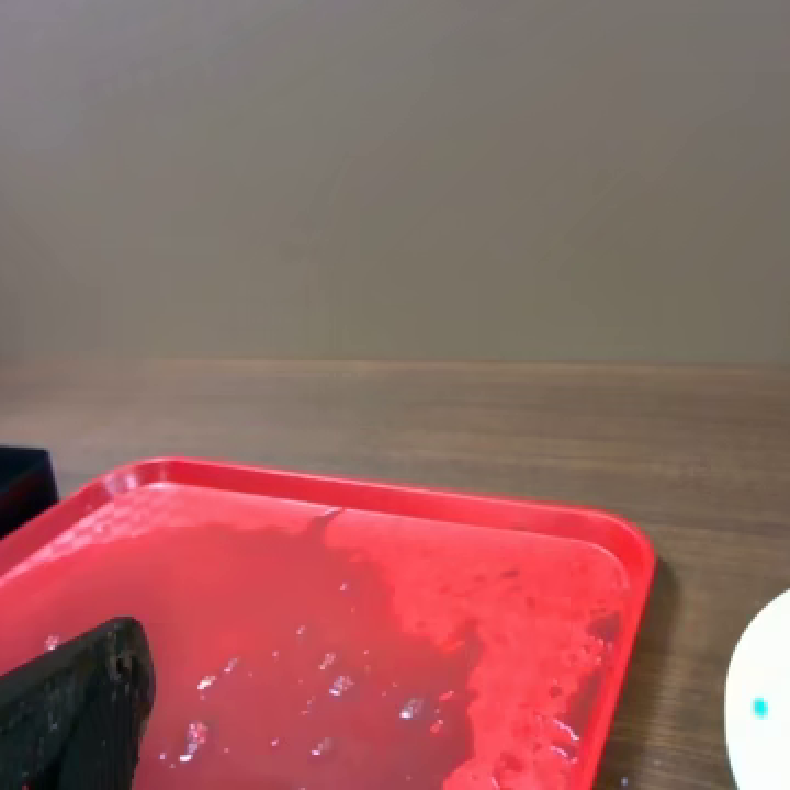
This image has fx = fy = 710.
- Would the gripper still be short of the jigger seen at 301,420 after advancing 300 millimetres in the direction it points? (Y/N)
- I can't see the jigger here.
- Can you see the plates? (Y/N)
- Y
